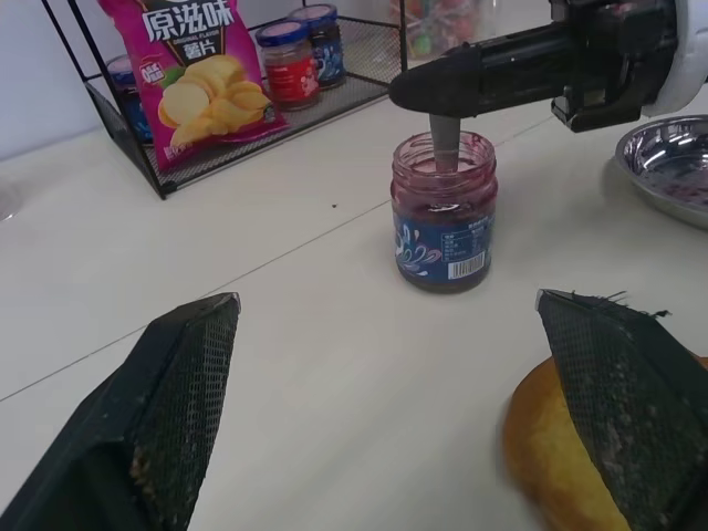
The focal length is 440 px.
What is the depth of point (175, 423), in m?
0.066
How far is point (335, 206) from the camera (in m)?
0.357
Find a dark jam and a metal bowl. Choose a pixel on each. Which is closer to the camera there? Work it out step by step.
Dark jam: at (426, 186), depth ≈ 21.8 cm
Metal bowl: at (670, 164), depth ≈ 32.0 cm
Comparison: 21.8 < 32.0
Closer to the camera: dark jam
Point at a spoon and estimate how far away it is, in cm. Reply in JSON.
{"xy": [444, 141], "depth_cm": 22.9}
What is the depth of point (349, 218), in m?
0.338
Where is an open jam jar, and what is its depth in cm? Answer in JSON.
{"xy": [444, 210], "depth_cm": 22.2}
